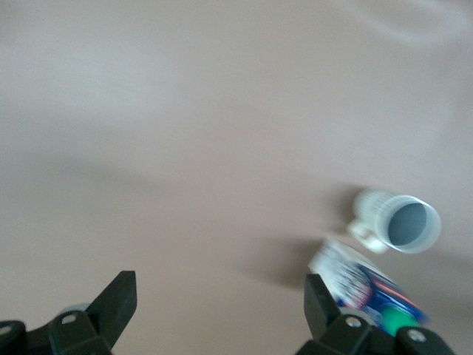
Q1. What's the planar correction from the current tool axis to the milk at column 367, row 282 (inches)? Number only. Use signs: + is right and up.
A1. [7.6, -4.1]

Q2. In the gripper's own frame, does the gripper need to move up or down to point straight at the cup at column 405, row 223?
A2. down

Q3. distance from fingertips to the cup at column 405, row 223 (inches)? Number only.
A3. 17.6

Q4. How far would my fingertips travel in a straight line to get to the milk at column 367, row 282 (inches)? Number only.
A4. 12.5

